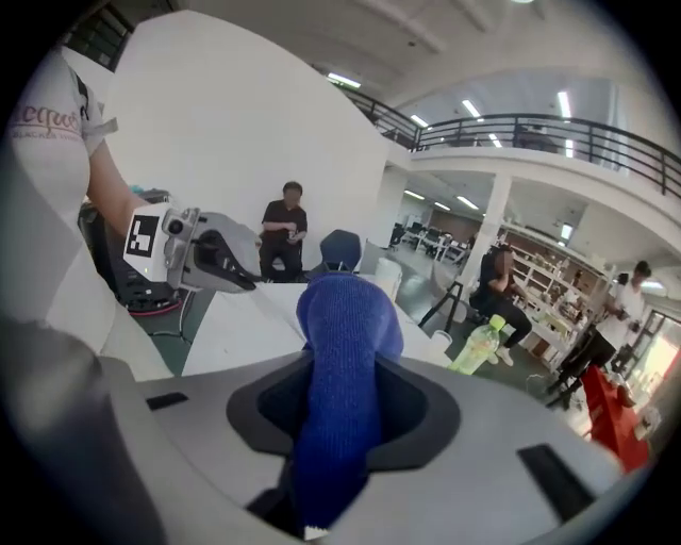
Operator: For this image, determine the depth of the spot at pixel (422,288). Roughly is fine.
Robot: Around 299 centimeters
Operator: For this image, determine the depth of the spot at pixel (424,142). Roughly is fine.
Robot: Around 342 centimeters
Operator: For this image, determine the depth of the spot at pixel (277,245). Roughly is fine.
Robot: Around 152 centimeters
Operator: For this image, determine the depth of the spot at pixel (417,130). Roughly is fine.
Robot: Around 328 centimeters
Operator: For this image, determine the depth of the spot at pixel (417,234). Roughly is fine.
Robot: Around 575 centimeters
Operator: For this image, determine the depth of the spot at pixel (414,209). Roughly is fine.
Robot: Around 603 centimeters
